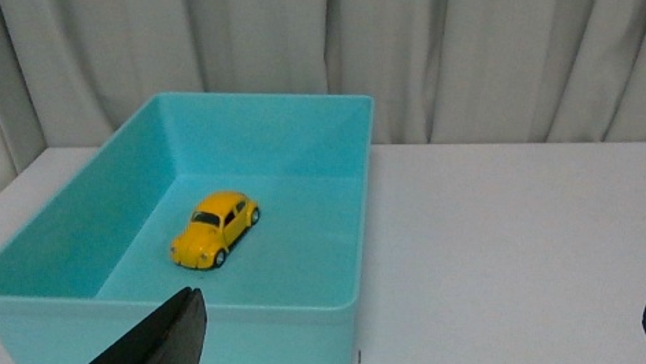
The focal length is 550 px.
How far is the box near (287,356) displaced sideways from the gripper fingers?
left by 0.057 m
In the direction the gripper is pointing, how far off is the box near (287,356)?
0.156 m
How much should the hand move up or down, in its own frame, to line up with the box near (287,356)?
down by 0.191 m
